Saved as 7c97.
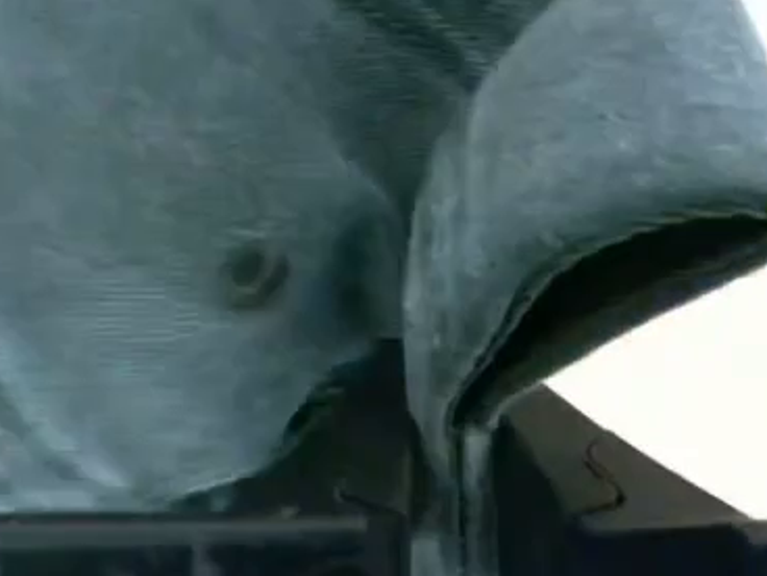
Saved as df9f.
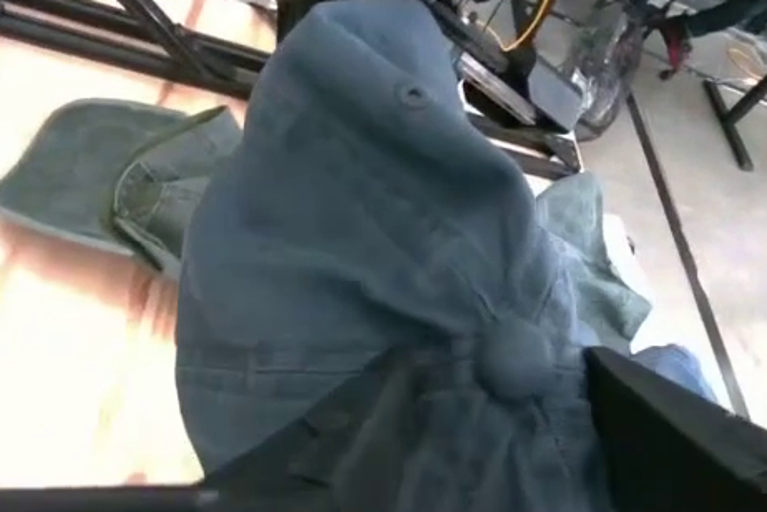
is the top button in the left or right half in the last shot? right
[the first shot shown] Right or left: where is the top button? left
